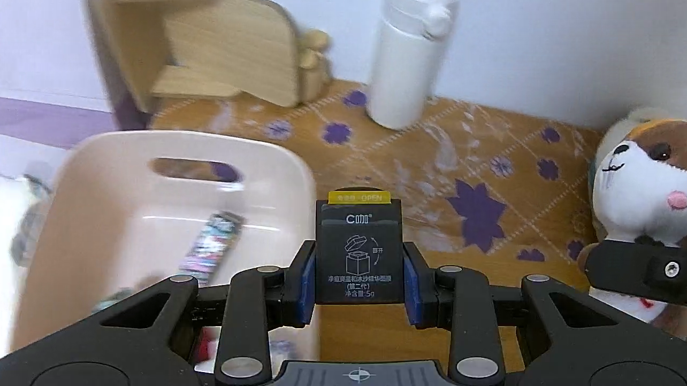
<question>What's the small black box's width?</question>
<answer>28 mm</answer>
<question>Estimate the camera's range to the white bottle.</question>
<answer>338 mm</answer>
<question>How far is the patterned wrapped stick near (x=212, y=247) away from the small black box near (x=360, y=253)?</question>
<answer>228 mm</answer>
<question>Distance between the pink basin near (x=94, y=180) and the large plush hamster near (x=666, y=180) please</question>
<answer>370 mm</answer>
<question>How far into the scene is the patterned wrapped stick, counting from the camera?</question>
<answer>314 mm</answer>
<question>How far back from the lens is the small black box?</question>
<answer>129 mm</answer>
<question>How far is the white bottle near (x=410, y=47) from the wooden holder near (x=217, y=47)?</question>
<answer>202 mm</answer>
